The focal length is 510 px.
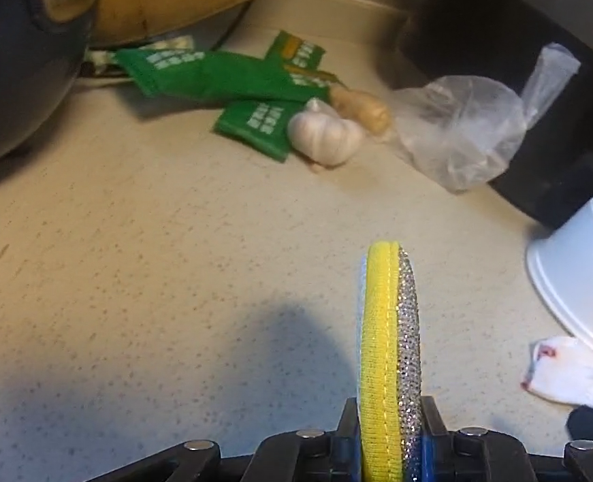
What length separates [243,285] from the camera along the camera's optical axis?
0.864 ft

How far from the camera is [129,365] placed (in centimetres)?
20.7

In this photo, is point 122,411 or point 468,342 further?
point 468,342

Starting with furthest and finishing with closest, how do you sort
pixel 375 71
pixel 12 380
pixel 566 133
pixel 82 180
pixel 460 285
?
1. pixel 375 71
2. pixel 566 133
3. pixel 460 285
4. pixel 82 180
5. pixel 12 380

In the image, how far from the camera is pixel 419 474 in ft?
0.332

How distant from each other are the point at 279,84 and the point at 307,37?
218 millimetres

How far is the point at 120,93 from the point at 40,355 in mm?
227

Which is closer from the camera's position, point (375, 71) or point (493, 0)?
point (493, 0)

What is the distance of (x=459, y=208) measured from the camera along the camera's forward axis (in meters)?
0.403

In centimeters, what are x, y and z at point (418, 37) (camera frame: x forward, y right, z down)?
(49.4, 12.1, -21.7)

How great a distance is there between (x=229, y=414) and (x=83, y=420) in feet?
0.207

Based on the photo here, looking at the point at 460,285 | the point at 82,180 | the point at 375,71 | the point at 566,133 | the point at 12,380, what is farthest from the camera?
the point at 375,71

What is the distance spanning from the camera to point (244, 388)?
219mm

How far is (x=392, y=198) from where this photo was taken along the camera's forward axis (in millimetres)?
375

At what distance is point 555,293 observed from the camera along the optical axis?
0.339 meters

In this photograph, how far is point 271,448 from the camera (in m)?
0.092

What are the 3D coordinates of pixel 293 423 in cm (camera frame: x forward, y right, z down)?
(21.3, -0.3, 8.0)

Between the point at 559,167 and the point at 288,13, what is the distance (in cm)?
35.3

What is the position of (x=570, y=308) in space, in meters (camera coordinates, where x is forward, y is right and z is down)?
(0.327, 0.198, 0.048)

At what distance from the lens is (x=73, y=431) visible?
0.177m

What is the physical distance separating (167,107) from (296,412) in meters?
0.247

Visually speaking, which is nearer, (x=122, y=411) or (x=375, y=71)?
(x=122, y=411)

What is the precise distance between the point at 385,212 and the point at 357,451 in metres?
0.272
